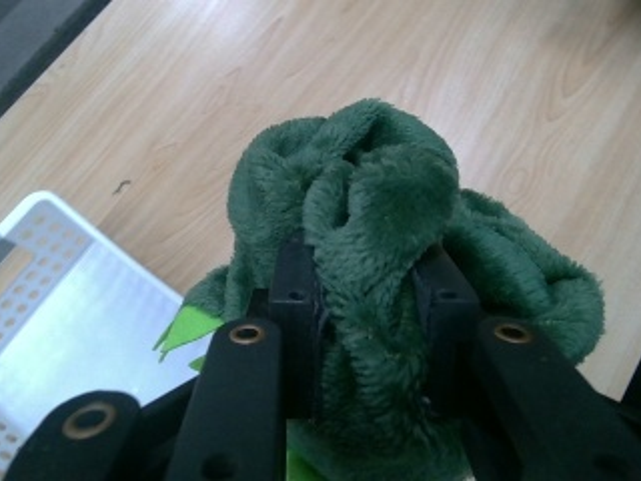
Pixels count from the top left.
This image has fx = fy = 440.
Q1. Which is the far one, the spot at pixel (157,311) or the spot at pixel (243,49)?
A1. the spot at pixel (243,49)

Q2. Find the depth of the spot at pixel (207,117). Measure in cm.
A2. 41.2 centimetres

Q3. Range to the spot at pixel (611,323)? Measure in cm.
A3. 31.6 centimetres

